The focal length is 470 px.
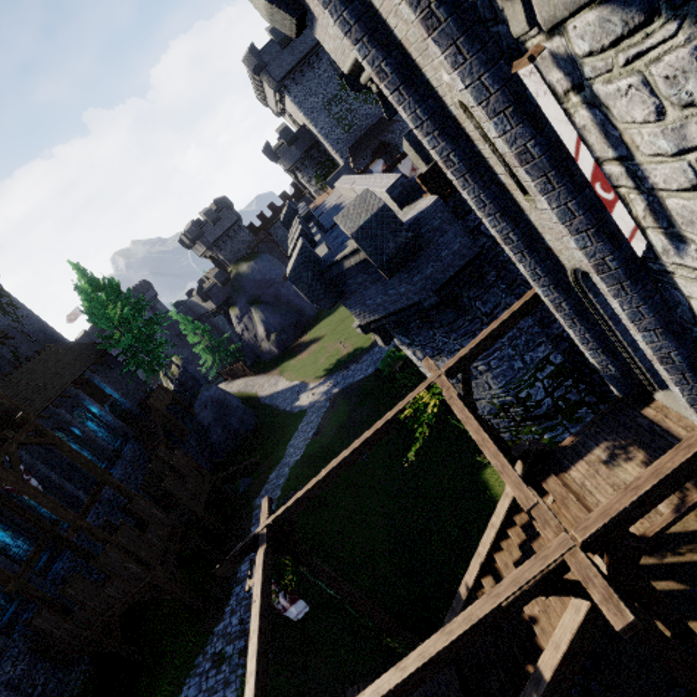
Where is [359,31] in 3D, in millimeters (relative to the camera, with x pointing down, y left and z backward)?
(-5304, -185, -7549)

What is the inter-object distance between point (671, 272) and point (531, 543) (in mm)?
6965

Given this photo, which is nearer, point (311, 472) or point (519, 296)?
point (519, 296)

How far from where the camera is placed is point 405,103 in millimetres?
8104

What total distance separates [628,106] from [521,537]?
962cm

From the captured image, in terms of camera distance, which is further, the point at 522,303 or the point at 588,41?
the point at 522,303

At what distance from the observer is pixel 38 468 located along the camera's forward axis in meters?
27.5

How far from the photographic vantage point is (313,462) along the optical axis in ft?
93.5

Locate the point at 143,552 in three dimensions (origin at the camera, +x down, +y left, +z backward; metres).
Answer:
(8.42, 8.54, -20.25)

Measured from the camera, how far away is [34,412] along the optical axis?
30071mm

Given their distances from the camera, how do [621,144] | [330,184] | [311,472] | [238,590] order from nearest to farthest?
[621,144] → [238,590] → [311,472] → [330,184]

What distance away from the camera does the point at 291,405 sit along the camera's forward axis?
41.1m

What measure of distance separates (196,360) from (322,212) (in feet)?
133

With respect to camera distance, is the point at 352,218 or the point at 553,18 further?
the point at 352,218

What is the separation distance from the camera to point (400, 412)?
12007 millimetres

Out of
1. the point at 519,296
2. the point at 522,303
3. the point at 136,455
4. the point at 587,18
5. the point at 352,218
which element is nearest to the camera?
the point at 587,18

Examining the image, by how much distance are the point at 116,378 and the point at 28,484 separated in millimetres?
23436

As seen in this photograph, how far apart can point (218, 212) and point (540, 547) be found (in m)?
54.8

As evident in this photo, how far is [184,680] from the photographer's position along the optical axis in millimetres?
18581

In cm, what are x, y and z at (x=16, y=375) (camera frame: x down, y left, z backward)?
(182, 2322, -3337)

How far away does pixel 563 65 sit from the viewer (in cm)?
473

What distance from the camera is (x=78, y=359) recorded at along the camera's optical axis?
37.9 m

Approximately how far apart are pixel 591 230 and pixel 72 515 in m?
20.4
